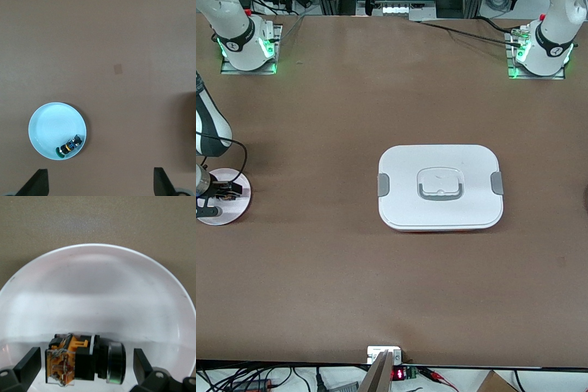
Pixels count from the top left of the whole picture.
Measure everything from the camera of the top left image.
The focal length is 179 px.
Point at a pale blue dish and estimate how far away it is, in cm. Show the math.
Position in the image: (48, 125)
Endpoints: (28, 131), (86, 131)
Size in pixels = 86 - 28 = 58 px
Actual size ≈ 18.7 cm
Distance from the camera = focal length * actual size / size in pixels = 179 * 18.7 / 58 = 57.7 cm
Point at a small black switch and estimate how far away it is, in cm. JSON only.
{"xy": [69, 145], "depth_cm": 53.9}
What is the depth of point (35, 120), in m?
0.573
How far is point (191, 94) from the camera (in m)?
0.542
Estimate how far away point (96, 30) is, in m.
0.540
